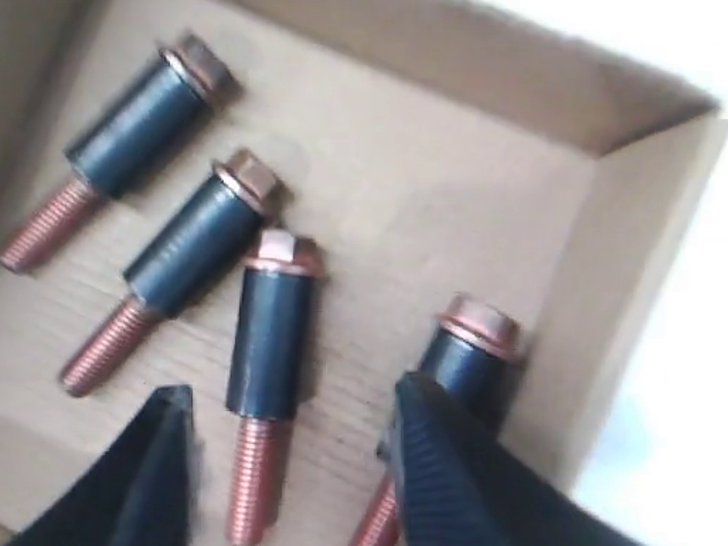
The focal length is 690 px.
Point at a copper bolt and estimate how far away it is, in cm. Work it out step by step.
Pixel: (75, 202)
Opposite edges: (8, 269), (91, 185)
Span in pixels = √((91 - 8)² + (269 - 185)²) = 118 px
Physical span ≈ 2.8 cm
Depth = focal length · physical span / span in pixels = 690 · 2.8 / 118 = 16.4 cm
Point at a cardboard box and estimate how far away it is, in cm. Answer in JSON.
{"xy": [459, 148], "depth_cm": 16.3}
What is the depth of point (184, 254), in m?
0.151
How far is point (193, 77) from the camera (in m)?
0.152
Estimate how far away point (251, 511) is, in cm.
15.7
